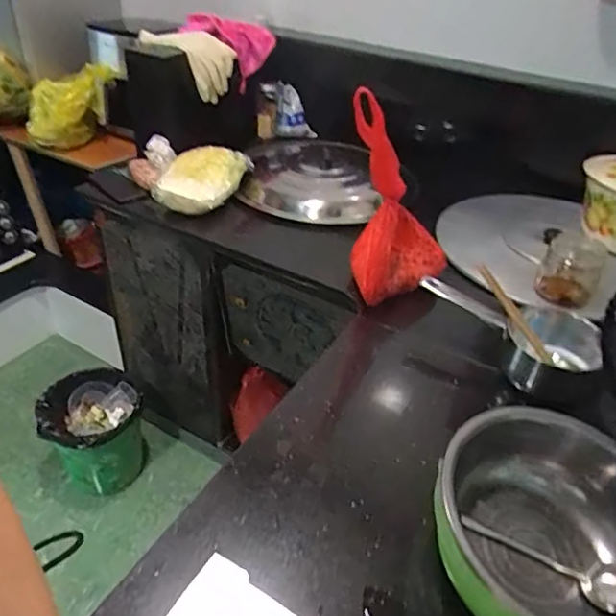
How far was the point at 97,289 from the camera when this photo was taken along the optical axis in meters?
1.703

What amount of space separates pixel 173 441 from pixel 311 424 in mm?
922

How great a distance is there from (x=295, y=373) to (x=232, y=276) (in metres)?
0.271

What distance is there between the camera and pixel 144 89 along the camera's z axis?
1.275 m

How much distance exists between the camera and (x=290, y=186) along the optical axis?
1.191 m

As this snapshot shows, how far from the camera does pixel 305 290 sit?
3.320 ft

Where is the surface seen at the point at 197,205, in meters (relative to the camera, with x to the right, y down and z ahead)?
(-0.225, -0.208, 1.088)

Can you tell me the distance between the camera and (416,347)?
917 millimetres

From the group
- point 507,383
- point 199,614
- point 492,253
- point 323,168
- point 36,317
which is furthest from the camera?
point 36,317

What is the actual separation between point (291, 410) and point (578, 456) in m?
0.350

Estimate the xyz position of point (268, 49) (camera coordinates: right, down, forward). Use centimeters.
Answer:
(-8.9, -57.5, 118.9)

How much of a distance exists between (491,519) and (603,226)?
2.208 feet

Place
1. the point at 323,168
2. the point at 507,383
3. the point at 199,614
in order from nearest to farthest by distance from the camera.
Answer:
the point at 199,614 → the point at 507,383 → the point at 323,168

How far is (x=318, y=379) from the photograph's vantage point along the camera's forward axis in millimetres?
797

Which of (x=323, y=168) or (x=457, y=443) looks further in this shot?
(x=323, y=168)

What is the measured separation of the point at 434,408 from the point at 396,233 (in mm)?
306

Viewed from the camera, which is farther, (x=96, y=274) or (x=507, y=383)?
(x=96, y=274)

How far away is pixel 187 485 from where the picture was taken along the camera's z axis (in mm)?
1436

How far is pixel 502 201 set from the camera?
3.971ft

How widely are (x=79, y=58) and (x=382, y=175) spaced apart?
102.9cm

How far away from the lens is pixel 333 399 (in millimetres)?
775

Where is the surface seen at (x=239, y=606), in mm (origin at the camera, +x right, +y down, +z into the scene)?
(-68, 297, 532)

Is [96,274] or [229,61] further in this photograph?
[96,274]
